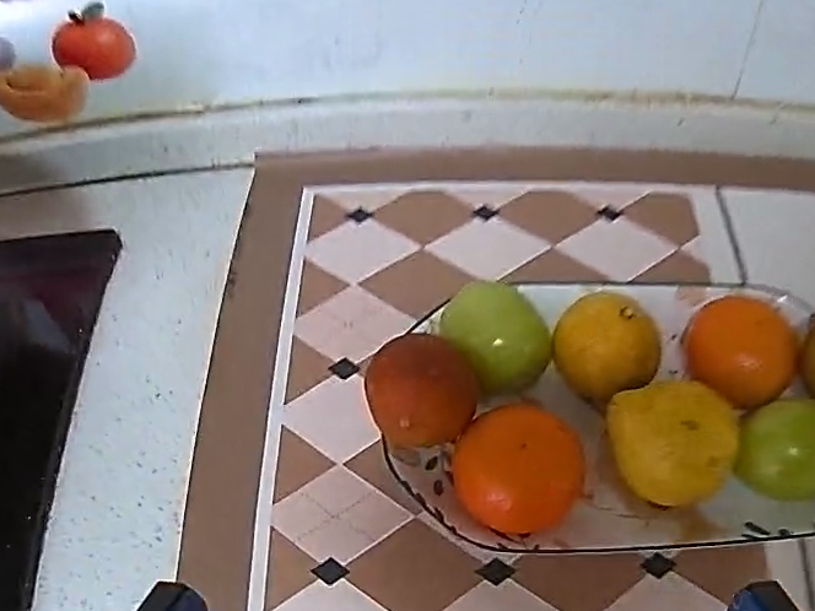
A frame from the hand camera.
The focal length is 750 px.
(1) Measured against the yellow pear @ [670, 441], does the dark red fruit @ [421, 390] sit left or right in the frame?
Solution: Left.
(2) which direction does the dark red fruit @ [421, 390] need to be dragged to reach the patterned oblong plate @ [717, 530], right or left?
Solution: Right.
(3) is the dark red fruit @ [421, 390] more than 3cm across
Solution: Yep.
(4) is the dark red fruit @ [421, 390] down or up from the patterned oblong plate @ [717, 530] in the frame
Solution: Up.
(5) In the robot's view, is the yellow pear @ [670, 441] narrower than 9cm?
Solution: Yep.
